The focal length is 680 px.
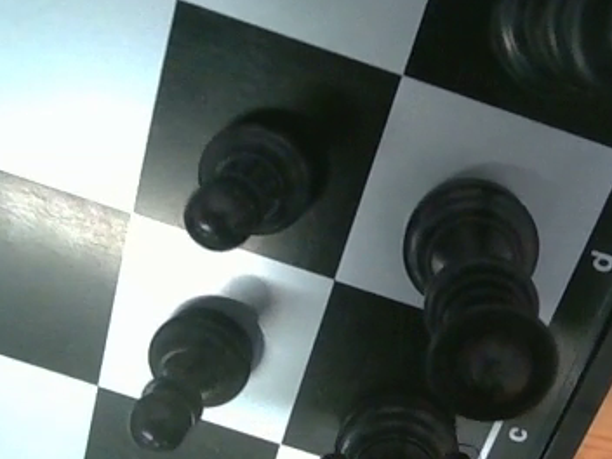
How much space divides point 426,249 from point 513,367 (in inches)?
1.22

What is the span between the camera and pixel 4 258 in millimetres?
111

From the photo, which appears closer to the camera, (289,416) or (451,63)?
(451,63)

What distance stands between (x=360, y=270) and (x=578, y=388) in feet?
0.129

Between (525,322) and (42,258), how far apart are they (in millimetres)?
78

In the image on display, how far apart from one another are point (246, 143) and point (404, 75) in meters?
0.023

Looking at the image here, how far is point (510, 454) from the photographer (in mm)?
108

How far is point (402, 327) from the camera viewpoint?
0.340ft

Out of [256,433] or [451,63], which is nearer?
[451,63]

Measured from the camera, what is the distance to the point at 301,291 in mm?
105

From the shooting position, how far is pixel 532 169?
9.3 cm

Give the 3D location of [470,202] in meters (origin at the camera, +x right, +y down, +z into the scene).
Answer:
(0.022, -0.004, 0.089)

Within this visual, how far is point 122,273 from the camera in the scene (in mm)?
109

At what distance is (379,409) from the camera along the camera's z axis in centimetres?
10.3

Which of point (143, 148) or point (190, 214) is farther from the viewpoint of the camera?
point (143, 148)

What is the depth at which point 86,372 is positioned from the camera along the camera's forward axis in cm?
11.6

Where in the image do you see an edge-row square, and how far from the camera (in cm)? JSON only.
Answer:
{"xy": [325, 379], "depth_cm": 10.9}

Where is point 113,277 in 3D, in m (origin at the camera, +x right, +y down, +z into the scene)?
(-0.029, 0.007, 0.109)
